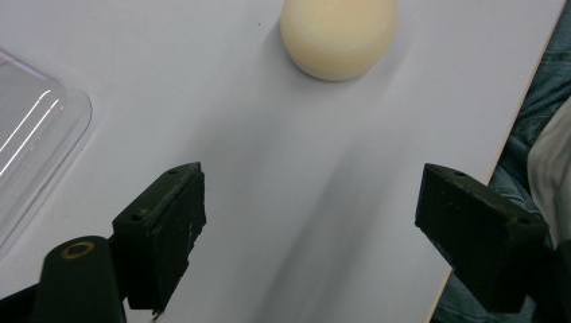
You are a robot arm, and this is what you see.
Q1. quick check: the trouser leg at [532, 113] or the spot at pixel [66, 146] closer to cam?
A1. spot at pixel [66, 146]

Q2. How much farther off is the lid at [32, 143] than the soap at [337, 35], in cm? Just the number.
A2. 4.1

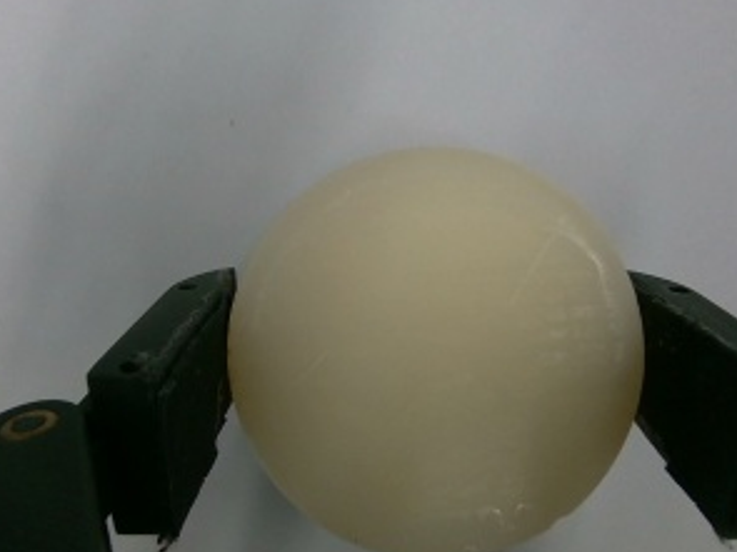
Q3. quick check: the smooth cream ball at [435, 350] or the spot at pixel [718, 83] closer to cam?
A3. smooth cream ball at [435, 350]

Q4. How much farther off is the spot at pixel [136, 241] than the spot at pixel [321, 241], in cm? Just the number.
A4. 4.4

